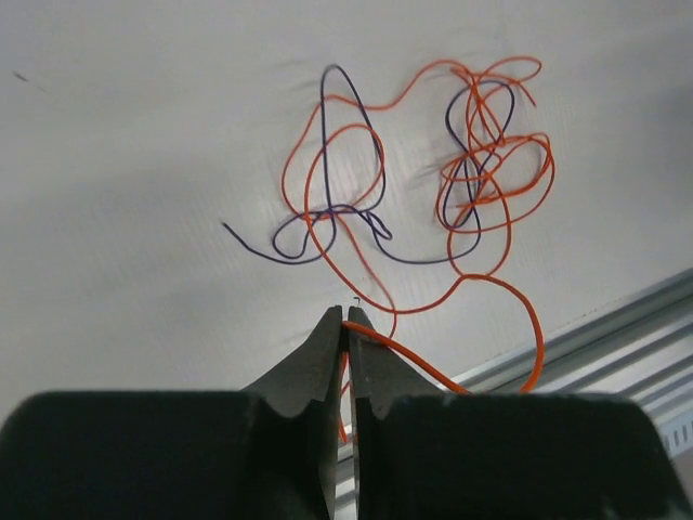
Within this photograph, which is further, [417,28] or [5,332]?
[417,28]

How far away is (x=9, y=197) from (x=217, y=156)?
11.5 cm

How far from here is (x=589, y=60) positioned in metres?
0.313

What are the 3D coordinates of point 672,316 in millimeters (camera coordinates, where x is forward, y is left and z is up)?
(369, -285, -44)

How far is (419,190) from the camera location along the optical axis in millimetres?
293

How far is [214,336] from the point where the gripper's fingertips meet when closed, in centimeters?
15.1

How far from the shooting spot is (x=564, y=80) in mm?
310

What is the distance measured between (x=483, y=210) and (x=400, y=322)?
101 mm

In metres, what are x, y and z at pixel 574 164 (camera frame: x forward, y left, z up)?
(0.322, -0.172, 0.078)

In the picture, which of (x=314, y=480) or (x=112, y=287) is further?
(x=112, y=287)

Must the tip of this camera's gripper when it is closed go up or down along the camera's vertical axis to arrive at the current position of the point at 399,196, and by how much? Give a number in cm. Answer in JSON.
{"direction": "up", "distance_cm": 6.5}

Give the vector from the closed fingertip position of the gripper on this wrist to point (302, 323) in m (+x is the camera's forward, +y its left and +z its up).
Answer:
(0.135, 0.029, -0.021)

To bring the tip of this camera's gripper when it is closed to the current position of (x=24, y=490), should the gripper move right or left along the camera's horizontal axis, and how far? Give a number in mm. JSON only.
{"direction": "left", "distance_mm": 21}

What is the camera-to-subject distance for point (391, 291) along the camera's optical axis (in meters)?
0.298

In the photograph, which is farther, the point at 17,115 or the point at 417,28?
the point at 417,28

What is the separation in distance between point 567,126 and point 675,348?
22.5 cm

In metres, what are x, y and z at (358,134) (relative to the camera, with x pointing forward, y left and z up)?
(0.277, -0.007, 0.086)

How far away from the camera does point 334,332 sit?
11.6cm

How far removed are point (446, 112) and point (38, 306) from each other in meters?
0.283

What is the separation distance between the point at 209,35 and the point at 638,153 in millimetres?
328

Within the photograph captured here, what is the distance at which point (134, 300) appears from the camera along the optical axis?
257 mm

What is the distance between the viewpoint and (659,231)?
1.152 feet

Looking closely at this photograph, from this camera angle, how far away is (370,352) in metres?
0.100

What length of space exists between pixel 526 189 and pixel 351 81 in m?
0.148

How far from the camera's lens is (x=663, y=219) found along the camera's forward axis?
13.79 inches

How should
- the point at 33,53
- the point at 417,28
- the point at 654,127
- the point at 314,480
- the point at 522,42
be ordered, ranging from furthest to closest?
1. the point at 654,127
2. the point at 522,42
3. the point at 417,28
4. the point at 33,53
5. the point at 314,480

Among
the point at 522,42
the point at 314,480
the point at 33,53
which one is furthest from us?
the point at 522,42
